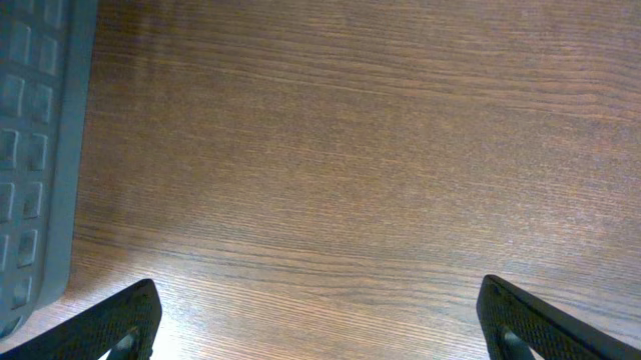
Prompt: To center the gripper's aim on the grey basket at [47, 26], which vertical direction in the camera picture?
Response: up

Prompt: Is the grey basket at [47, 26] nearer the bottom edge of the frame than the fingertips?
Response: no

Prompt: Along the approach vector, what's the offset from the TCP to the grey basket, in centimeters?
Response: 19.6cm

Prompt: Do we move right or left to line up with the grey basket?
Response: left

